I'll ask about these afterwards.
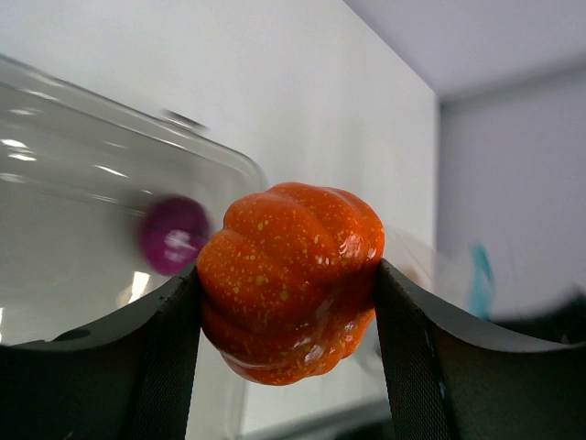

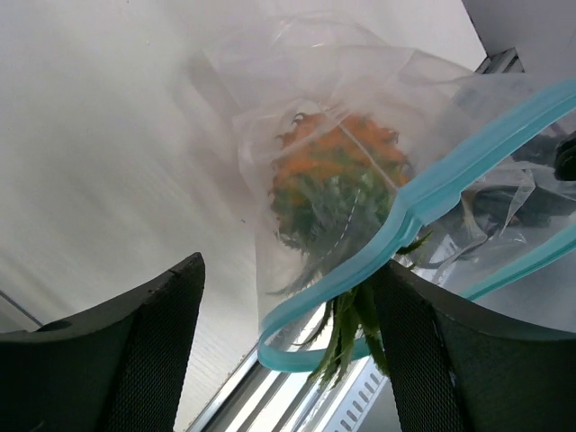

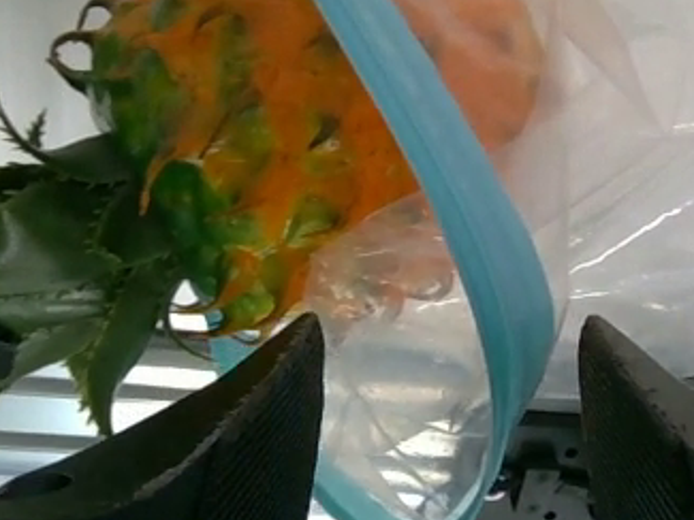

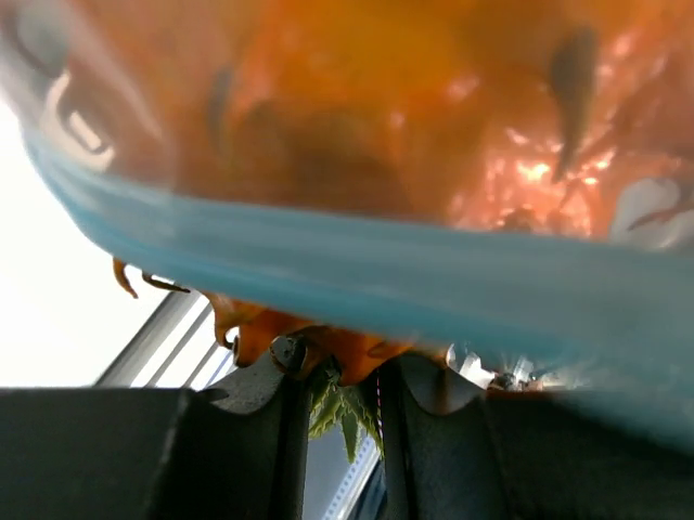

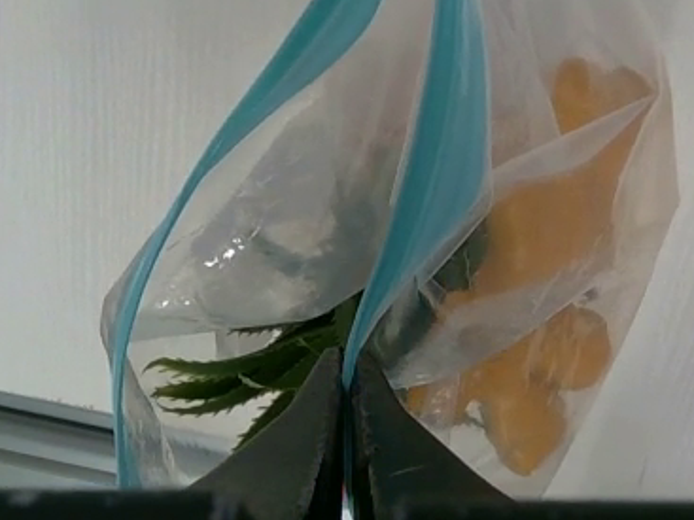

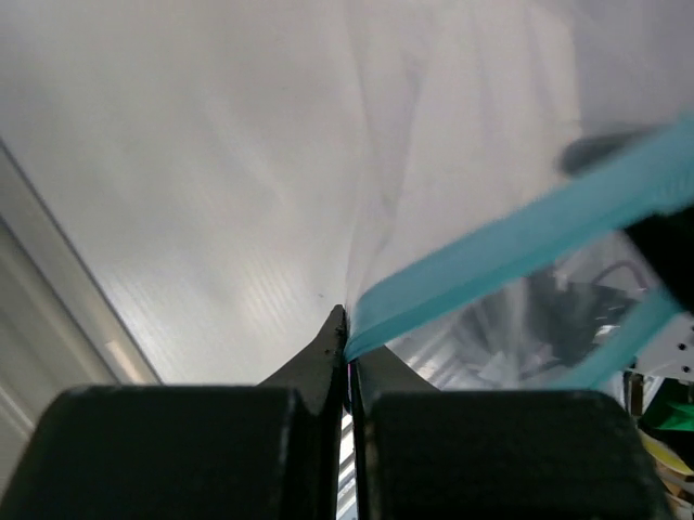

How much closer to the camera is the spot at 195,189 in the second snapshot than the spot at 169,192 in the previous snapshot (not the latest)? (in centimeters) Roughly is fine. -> 10 centimetres
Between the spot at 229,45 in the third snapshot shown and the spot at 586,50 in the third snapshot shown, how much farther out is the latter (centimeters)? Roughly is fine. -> 12 centimetres
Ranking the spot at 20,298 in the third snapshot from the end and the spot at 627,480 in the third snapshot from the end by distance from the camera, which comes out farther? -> the spot at 20,298 in the third snapshot from the end
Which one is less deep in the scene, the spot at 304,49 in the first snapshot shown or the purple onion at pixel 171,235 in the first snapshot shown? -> the purple onion at pixel 171,235 in the first snapshot shown
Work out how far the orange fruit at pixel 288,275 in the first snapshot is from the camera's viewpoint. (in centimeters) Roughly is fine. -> 11 centimetres
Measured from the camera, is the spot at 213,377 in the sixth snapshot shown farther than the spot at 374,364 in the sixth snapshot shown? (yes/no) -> yes
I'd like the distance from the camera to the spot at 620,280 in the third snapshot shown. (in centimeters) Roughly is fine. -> 35 centimetres
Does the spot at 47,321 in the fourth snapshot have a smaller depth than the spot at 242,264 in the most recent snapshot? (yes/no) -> yes
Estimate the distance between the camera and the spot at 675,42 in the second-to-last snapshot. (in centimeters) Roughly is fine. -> 33 centimetres
